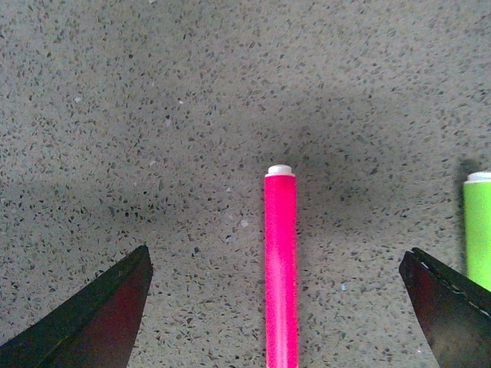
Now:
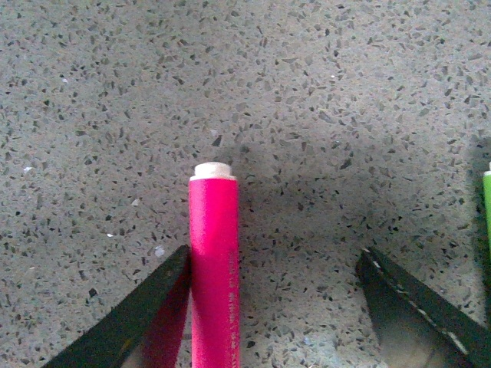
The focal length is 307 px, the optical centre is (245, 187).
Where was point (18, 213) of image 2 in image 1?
[145, 192]
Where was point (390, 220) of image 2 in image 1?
[401, 210]
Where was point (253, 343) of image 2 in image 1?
[307, 288]
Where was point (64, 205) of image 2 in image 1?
[178, 189]
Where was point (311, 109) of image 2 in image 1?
[352, 133]
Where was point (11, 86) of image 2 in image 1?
[142, 104]
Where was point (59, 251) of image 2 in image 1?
[173, 220]
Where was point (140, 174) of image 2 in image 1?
[233, 170]
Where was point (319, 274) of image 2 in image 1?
[353, 244]
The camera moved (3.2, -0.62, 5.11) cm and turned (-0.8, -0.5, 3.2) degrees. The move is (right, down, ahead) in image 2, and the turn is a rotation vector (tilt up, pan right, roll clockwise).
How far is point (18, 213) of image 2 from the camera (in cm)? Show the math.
Match in image 1: (145, 192)
Lens distortion: small
Without the rotation = (145, 192) rotated by (0.8, 0.5, -3.2) degrees = (148, 193)
Disparity in x = 148 − 18 = 130 px
Pixels from centre = 148 − 245 = -97 px
Depth = (focal length × move right − pixels from centre × move ahead) / disparity = (307 × 3.2 − (-97) × 5.11) / 130 = (982.4 − (-495.67)) / 130 = 1478.07 / 130 = 11.4 cm
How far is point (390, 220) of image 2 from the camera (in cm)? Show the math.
Match in image 1: (401, 210)
Lens distortion: small
Without the rotation = (401, 210) rotated by (0.8, 0.5, -3.2) degrees = (405, 197)
Disparity in y = 197 − 220 = -23 px
Pixels from centre = 197 − 187 = 10 px
Depth = (focal length × move down − pixels from centre × move ahead) / disparity = (307 × (-0.62) − 10 × 5.11) / (-23) = (-190.34 − 51.1) / (-23) = -241.44 / (-23) = 10.5 cm
